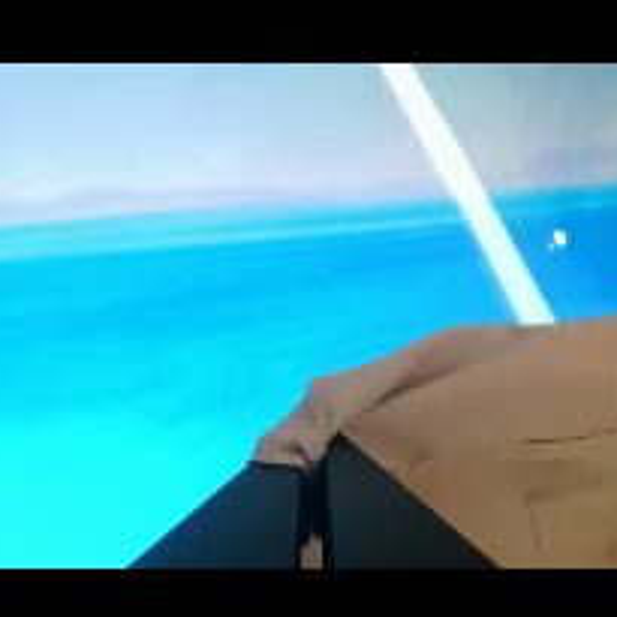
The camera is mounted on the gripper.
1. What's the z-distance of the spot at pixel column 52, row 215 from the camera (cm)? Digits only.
51.3
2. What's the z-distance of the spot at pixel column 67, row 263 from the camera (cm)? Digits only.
49.4
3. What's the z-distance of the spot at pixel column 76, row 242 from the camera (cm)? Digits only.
50.5
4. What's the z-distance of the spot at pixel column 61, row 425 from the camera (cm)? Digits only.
42.8
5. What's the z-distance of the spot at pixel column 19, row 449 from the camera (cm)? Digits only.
41.6
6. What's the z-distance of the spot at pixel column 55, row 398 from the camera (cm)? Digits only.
43.8
